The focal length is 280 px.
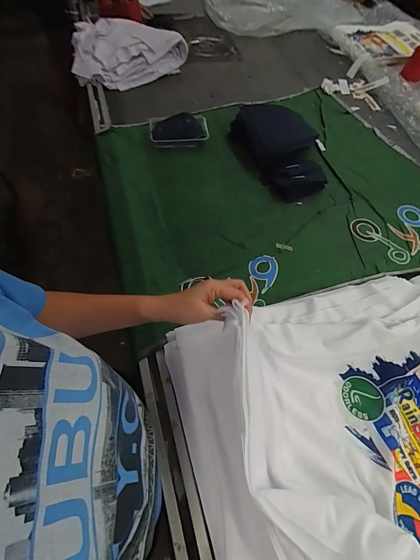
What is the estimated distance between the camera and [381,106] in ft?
3.408

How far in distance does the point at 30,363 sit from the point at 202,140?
79.9cm

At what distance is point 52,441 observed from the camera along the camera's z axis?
23.2cm

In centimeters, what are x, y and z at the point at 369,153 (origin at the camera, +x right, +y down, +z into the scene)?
(50.3, -40.0, 90.0)

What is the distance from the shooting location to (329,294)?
0.563m

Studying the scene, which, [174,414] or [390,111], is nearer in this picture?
[174,414]

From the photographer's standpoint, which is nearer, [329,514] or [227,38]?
[329,514]

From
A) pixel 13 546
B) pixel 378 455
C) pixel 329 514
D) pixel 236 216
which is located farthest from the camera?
pixel 236 216

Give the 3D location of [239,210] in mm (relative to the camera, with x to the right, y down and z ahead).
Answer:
(77, -180, 731)

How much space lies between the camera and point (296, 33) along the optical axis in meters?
1.255

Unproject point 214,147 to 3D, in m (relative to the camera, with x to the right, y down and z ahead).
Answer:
(0.014, -0.411, 0.883)

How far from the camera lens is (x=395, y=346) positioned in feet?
1.695

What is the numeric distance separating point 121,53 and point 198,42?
45.8cm

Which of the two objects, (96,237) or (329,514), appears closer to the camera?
(329,514)

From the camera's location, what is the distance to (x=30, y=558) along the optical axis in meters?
0.190

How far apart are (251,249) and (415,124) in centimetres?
77.7

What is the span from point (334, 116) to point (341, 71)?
0.524m

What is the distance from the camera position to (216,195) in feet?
2.528

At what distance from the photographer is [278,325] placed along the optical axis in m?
0.515

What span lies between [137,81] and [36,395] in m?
1.191

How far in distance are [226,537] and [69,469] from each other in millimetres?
285

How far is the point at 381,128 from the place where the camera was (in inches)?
37.45

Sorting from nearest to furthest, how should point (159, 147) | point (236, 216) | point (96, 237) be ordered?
point (236, 216)
point (159, 147)
point (96, 237)
